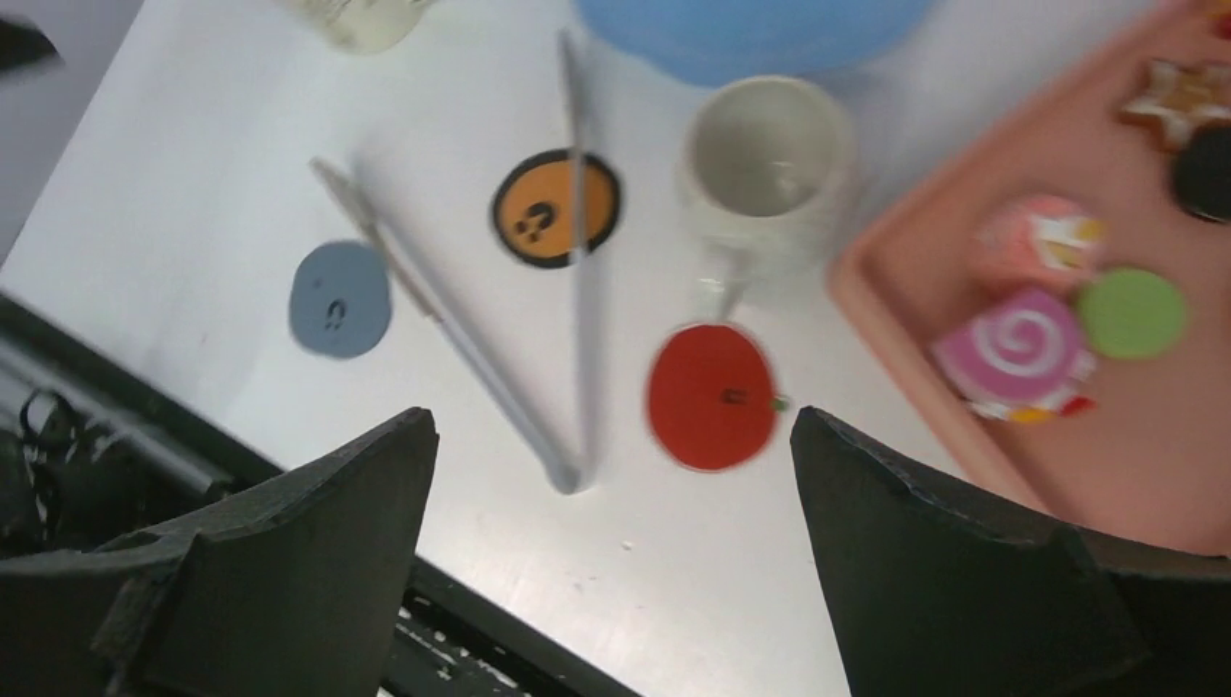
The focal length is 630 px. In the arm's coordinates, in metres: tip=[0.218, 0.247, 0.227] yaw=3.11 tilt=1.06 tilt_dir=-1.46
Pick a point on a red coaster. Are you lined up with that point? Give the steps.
Red coaster: pixel (712, 395)
Spot straight below the gripper: (710, 434)
Error right in the image ~ 0.001 m
Error up in the image ~ 0.022 m
Image right, in the arm's axes = (cos(yaw), sin(yaw)) = (cos(3.11), sin(3.11)) = (-1.000, 0.032)
Image up, in the arm's axes = (-sin(yaw), cos(yaw)) = (-0.032, -1.000)
Move = error right * image right + error up * image up = 0.001 * (-1.000, 0.032) + 0.022 * (-0.032, -1.000) = (-0.002, -0.022) m
Goal = tip + move = (0.218, 0.247) + (-0.002, -0.022) = (0.216, 0.225) m
Distance to move = sqrt((-0.002)**2 + (-0.022)**2) = 0.022 m
Lined up (within 0.02 m)? 0.022 >= 0.02, so no
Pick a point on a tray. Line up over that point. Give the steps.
Tray: pixel (1121, 468)
Spot straight below the gripper: (710, 434)
Error right in the image ~ 0.204 m
Error up in the image ~ -0.018 m
Image right, in the arm's axes = (cos(yaw), sin(yaw)) = (cos(3.11), sin(3.11)) = (-1.000, 0.032)
Image up, in the arm's axes = (-sin(yaw), cos(yaw)) = (-0.032, -1.000)
Move = error right * image right + error up * image up = 0.204 * (-1.000, 0.032) + (-0.018) * (-0.032, -1.000) = (-0.203, 0.025) m
Goal = tip + move = (0.218, 0.247) + (-0.203, 0.025) = (0.015, 0.272) m
Distance to move = sqrt((-0.203)**2 + 0.025**2) = 0.205 m
Lined up to begin with (within 0.02 m)? 0.205 >= 0.02, so no
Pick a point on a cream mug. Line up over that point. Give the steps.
Cream mug: pixel (767, 173)
Spot straight below the gripper: (710, 434)
Error right in the image ~ 0.038 m
Error up in the image ~ 0.140 m
Image right, in the arm's axes = (cos(yaw), sin(yaw)) = (cos(3.11), sin(3.11)) = (-1.000, 0.032)
Image up, in the arm's axes = (-sin(yaw), cos(yaw)) = (-0.032, -1.000)
Move = error right * image right + error up * image up = 0.038 * (-1.000, 0.032) + 0.140 * (-0.032, -1.000) = (-0.042, -0.139) m
Goal = tip + move = (0.218, 0.247) + (-0.042, -0.139) = (0.176, 0.108) m
Distance to move = sqrt((-0.042)**2 + (-0.139)**2) = 0.145 m
Lined up to begin with (within 0.02 m)? 0.145 >= 0.02, so no
